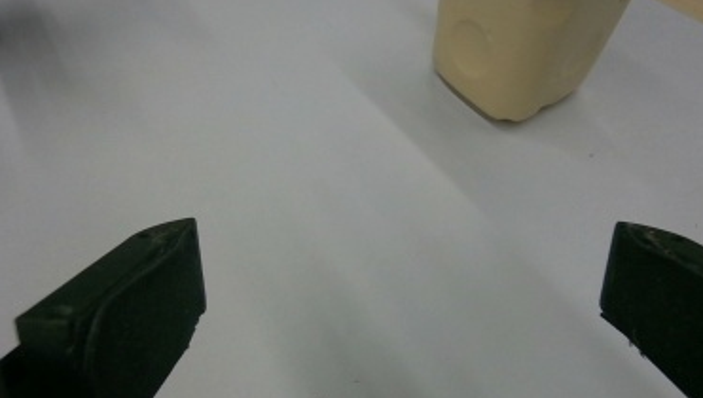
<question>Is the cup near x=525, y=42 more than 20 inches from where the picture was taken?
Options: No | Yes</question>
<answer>No</answer>
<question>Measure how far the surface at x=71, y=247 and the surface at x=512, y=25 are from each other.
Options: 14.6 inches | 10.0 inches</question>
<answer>10.0 inches</answer>
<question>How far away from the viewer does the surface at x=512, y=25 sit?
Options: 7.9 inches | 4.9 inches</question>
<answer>7.9 inches</answer>
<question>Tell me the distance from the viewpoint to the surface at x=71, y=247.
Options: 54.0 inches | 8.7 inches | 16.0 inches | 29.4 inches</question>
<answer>8.7 inches</answer>
